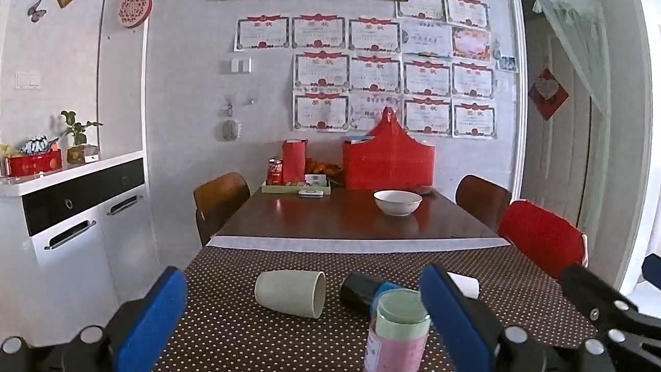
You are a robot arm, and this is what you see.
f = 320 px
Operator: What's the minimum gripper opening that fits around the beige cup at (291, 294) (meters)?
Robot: 0.077 meters
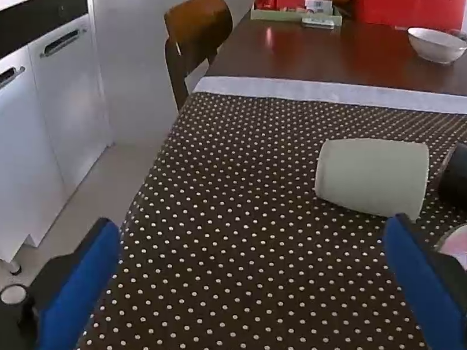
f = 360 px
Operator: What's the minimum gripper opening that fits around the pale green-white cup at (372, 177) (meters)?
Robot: 0.076 meters
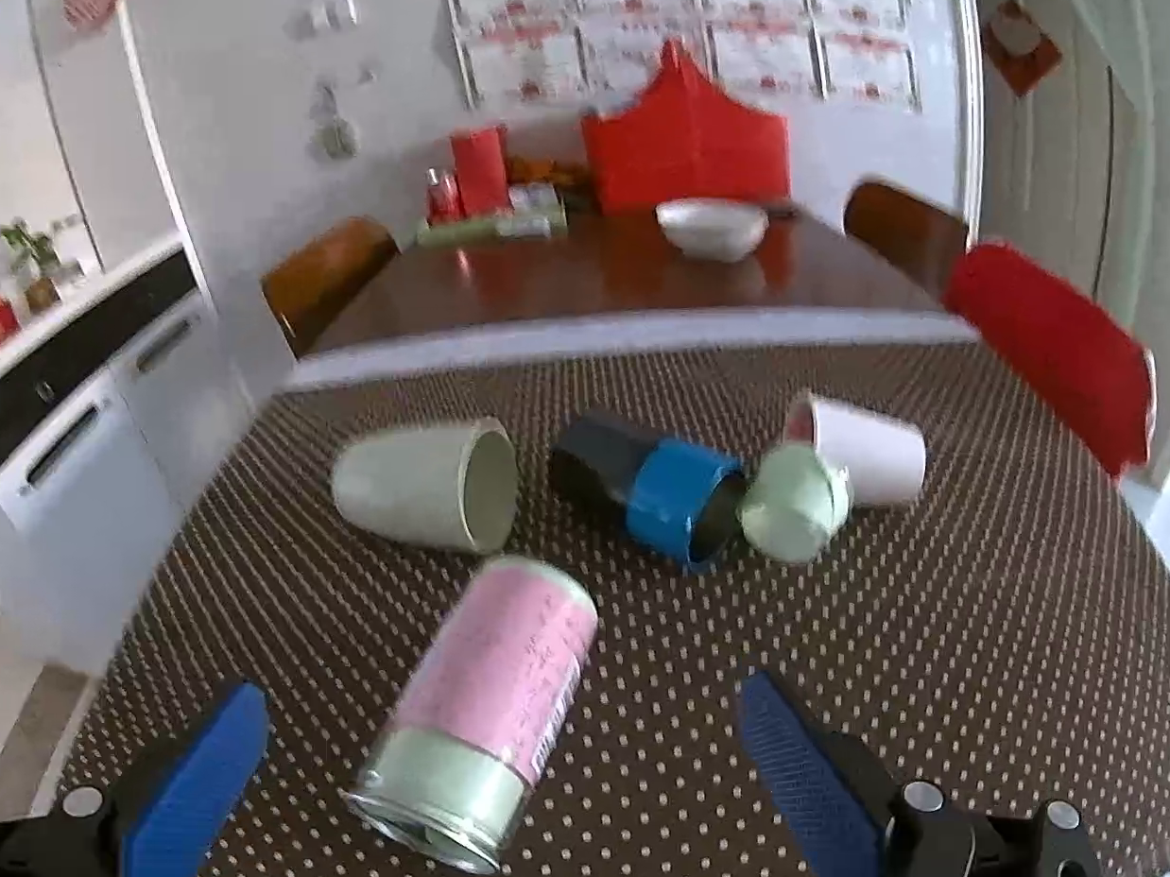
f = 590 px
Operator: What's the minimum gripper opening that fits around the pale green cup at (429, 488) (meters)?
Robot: 0.078 meters
